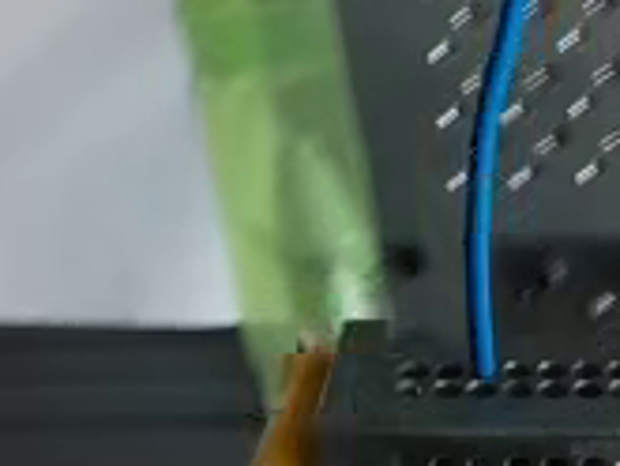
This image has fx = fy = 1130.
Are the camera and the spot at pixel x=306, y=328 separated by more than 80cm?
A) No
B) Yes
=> A
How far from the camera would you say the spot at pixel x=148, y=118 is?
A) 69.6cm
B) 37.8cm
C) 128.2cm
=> B
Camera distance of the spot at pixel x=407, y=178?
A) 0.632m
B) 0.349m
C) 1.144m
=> B
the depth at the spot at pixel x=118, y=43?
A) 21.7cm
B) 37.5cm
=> B
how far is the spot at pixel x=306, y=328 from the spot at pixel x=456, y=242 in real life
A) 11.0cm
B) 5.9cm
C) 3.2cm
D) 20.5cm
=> B
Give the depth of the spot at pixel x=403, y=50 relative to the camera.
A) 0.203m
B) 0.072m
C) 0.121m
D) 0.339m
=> D
